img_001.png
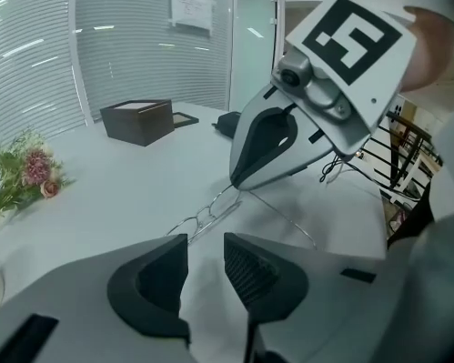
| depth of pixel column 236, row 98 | 122 centimeters |
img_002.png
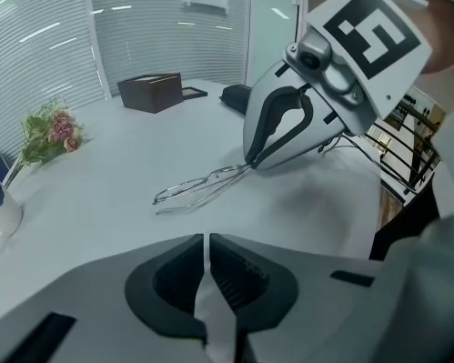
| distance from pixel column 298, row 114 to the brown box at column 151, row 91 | 43 centimeters |
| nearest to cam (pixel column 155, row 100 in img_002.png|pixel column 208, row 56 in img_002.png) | Pixel column 155, row 100 in img_002.png |
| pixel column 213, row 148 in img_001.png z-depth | 31 centimeters |
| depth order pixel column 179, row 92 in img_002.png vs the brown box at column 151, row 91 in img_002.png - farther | Pixel column 179, row 92 in img_002.png |
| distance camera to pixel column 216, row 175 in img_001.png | 24 centimeters |
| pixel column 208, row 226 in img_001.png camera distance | 17 centimeters |
